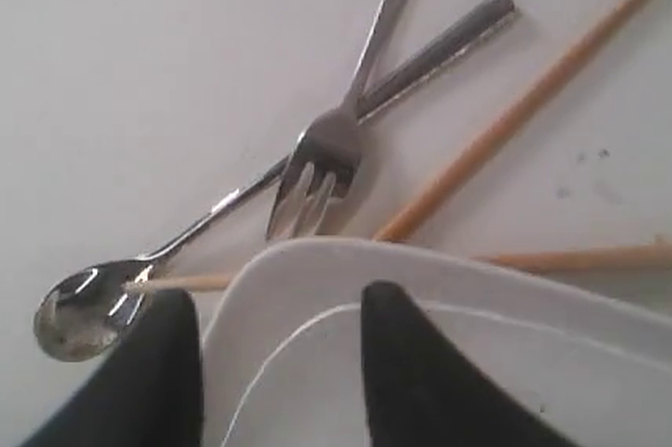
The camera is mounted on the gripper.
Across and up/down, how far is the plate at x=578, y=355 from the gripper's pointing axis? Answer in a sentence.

Aligning the claw with the plate at x=578, y=355 in the gripper's own frame takes 108 mm to the right and 75 mm down.

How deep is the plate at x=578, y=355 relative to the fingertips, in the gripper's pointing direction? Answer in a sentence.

In the gripper's forward direction, the gap from the tips to the plate at x=578, y=355 measures 121 mm.

